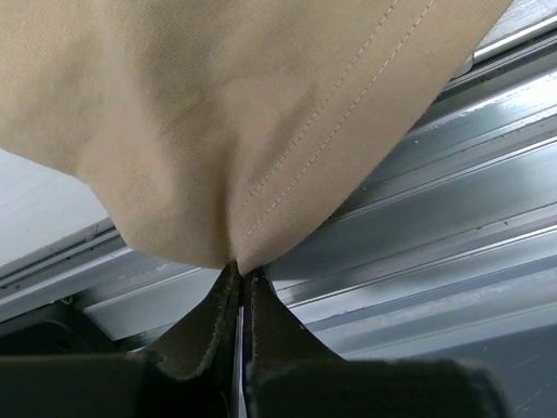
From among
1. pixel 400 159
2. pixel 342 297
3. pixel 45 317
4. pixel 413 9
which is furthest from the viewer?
pixel 45 317

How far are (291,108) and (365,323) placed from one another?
3.40 inches

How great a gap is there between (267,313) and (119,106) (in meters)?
0.075

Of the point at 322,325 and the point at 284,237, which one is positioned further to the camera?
the point at 322,325

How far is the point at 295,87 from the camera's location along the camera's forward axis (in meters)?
0.113

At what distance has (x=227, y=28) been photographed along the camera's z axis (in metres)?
0.107

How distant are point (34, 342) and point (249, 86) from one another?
16.0 cm

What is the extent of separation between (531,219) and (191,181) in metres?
0.103

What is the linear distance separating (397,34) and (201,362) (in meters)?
0.087

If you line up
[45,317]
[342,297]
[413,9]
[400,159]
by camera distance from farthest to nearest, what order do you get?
[45,317]
[342,297]
[400,159]
[413,9]

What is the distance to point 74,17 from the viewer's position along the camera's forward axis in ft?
0.366

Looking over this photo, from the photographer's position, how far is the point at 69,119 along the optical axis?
5.07 inches

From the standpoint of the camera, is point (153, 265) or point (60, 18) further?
point (153, 265)

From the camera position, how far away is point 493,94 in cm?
10.8

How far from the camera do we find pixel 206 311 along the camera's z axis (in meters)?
0.100

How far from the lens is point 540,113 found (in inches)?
4.29

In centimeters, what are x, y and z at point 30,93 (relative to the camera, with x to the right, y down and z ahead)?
(-7.5, -3.5, 12.4)

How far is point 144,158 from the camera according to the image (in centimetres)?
13.0

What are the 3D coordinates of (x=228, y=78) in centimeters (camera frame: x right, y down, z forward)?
(-1.4, -3.6, 11.5)

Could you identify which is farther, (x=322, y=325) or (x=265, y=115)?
(x=322, y=325)

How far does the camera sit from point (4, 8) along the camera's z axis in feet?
0.372

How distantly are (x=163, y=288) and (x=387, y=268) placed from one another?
0.085 metres

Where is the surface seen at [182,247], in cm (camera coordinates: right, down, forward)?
(-3.2, 1.3, 14.1)
